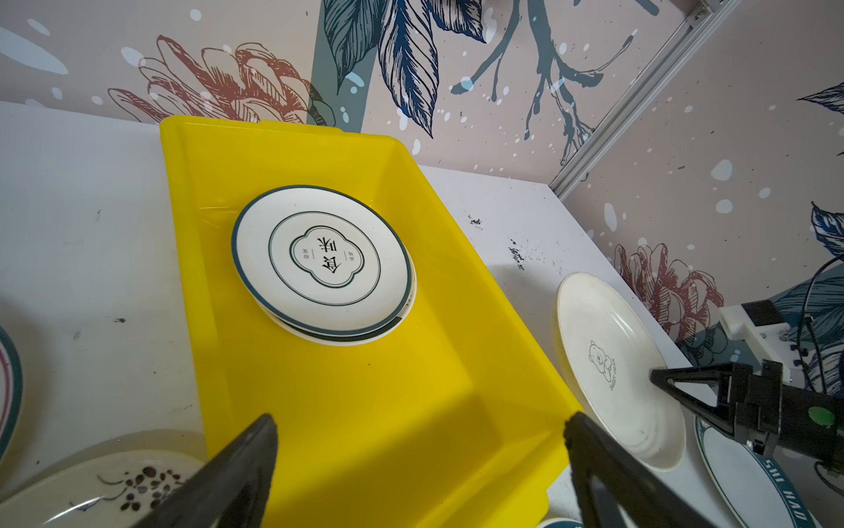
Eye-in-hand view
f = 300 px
Operator question: how far should I jog the arm left/right and up/down to center on the cream plate located at (x=110, y=490)?
left: 18.4 centimeters / down: 10.8 centimeters
my fingertips and the yellow bin located at (x=420, y=420), less than 48 centimeters apart? (yes/no)
yes
gripper pushed 3 centimeters where it points... still short of the cream plate located at (x=110, y=490)? (yes/no)
yes
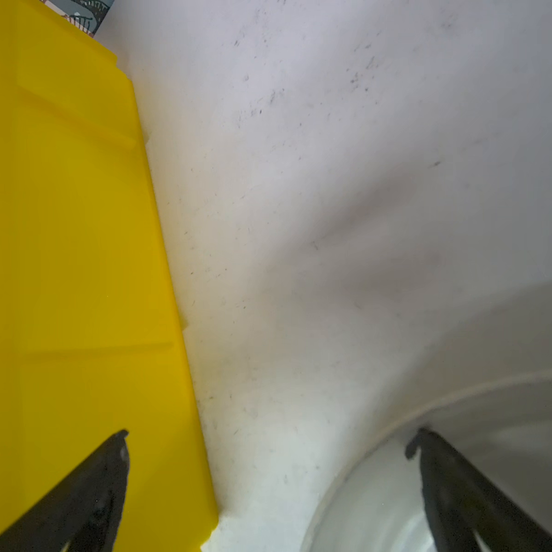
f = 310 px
Operator question: how far should I jog the arm left/right and up/down to center on the yellow plastic bin located at (x=48, y=347)?
left: 9.2 centimeters / up: 0.4 centimeters
gripper pushed 1.7 centimeters where it points... still short of the yellow plastic bin located at (x=48, y=347)? (yes/no)
yes
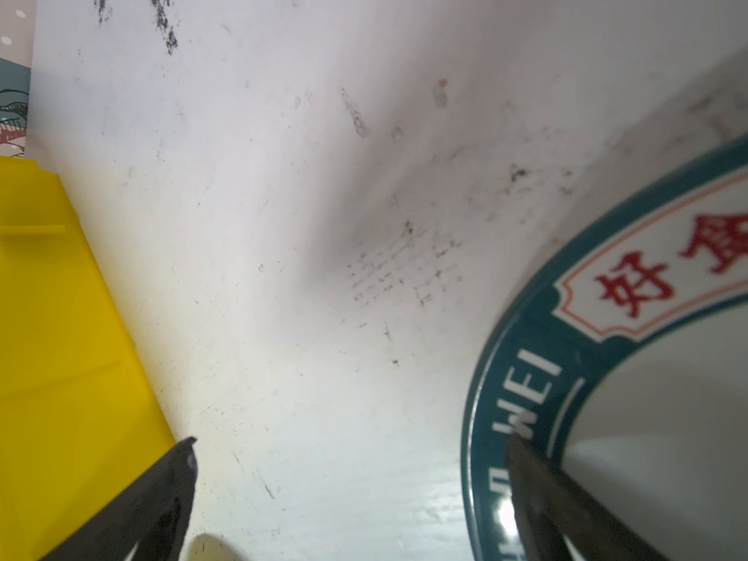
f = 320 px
gripper pushed 20 centimeters where it points... still short of the yellow plastic bin located at (x=61, y=421)? (yes/no)
no
